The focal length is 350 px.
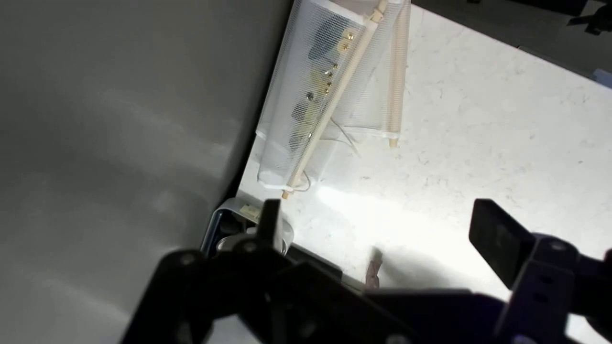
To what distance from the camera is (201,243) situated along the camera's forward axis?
2.170 feet

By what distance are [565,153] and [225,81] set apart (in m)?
0.477

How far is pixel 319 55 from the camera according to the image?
1.689 ft

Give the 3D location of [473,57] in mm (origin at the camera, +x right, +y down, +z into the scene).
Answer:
(226, -159, 484)

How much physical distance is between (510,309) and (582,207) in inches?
22.32

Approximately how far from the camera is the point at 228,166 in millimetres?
613

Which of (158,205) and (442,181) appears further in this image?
(442,181)

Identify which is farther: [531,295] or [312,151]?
[312,151]

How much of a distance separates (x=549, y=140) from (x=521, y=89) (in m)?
0.085

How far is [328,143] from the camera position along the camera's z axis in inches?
22.86

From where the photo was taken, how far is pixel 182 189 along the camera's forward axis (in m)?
0.455

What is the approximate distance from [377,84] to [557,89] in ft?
0.782

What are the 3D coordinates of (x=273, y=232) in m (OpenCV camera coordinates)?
(-0.013, 0.022, 0.128)

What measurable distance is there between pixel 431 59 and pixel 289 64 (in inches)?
8.17

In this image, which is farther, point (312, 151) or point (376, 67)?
point (312, 151)

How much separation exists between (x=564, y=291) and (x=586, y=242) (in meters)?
0.579

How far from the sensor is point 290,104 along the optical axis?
0.565 meters

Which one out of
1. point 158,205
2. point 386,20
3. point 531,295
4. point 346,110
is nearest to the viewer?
point 531,295

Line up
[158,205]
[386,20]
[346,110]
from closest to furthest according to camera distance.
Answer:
[158,205]
[386,20]
[346,110]

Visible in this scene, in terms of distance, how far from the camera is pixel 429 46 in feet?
1.618

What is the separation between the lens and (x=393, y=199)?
1.929 feet

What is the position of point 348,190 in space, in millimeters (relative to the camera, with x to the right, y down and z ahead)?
(69, 32, 602)

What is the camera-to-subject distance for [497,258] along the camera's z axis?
0.137 meters
